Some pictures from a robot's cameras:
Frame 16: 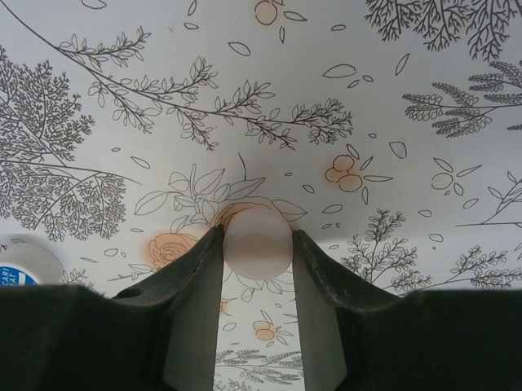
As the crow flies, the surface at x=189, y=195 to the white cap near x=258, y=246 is 38 millimeters.
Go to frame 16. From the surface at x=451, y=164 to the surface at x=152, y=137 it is 121 millimeters.
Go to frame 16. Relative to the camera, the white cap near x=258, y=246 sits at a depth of 137 millimeters.
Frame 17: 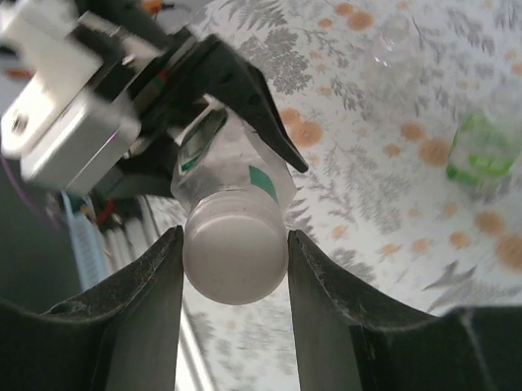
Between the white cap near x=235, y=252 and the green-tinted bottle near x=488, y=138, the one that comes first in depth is the white cap.
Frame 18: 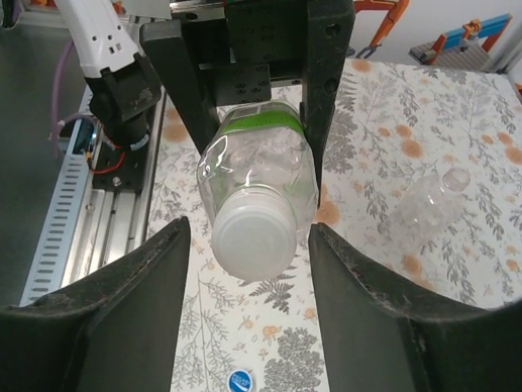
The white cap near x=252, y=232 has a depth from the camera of 147 millimeters.
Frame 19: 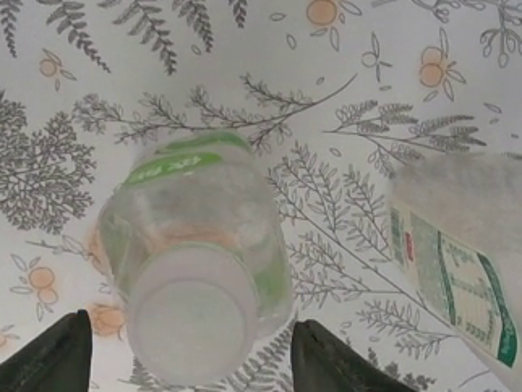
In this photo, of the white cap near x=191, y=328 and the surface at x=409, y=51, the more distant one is the surface at x=409, y=51.
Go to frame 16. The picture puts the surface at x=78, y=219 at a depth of 155 millimeters.
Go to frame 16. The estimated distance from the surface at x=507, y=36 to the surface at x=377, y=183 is 64 millimeters.
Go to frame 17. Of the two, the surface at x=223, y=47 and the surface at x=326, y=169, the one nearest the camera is the surface at x=223, y=47.
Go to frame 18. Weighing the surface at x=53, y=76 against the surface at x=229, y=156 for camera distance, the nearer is the surface at x=229, y=156.
